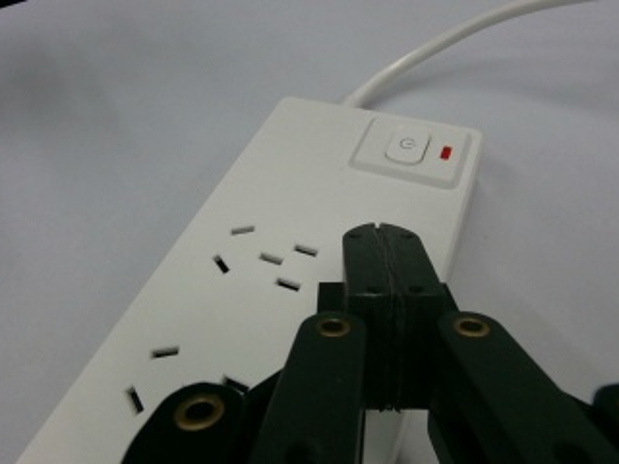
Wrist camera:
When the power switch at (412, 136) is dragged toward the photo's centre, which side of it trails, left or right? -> right
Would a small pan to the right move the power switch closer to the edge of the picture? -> no
